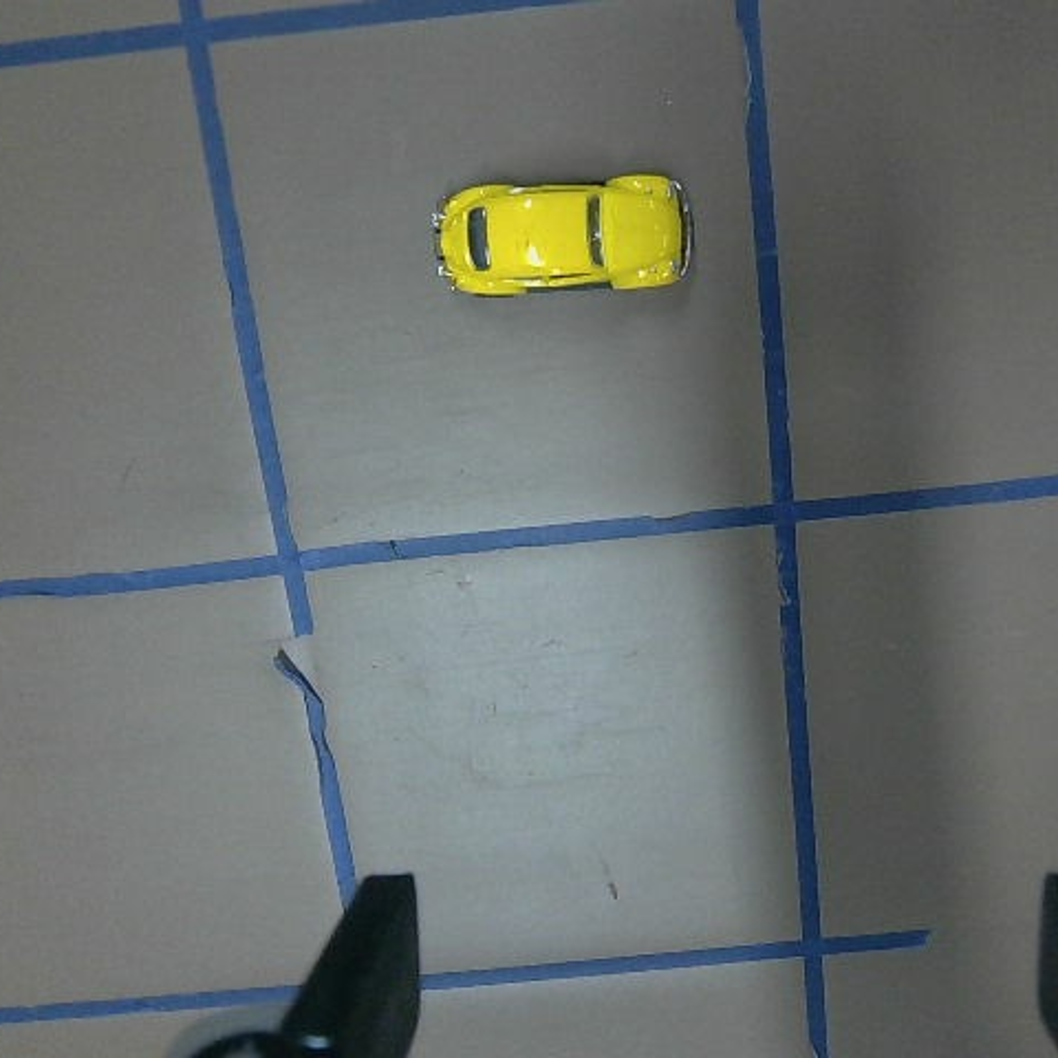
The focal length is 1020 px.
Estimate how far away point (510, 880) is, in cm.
54.1
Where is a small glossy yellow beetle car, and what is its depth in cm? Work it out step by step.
Position in the image: (620, 232)
Endpoints: (438, 241), (691, 228)
Span in pixels = √((691 - 438)² + (241 - 228)²) = 253 px
Physical span ≈ 11.2 cm
Depth = focal length · physical span / span in pixels = 1020 · 11.2 / 253 = 45.2 cm
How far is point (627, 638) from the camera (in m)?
0.511
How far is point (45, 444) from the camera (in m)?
0.487
